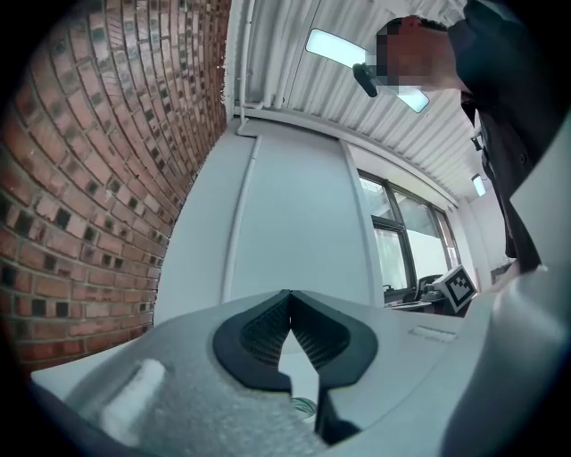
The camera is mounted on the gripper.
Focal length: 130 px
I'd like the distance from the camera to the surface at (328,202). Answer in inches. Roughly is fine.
Somewhere near 39 inches.
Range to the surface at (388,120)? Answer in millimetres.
Its depth is about 1242 millimetres.
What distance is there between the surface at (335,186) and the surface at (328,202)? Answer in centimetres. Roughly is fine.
It comes to 20 centimetres.
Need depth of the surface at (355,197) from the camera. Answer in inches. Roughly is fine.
43 inches or so.
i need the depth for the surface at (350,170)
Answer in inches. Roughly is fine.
The surface at (350,170) sits about 48 inches away.
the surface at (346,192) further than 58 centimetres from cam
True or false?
true
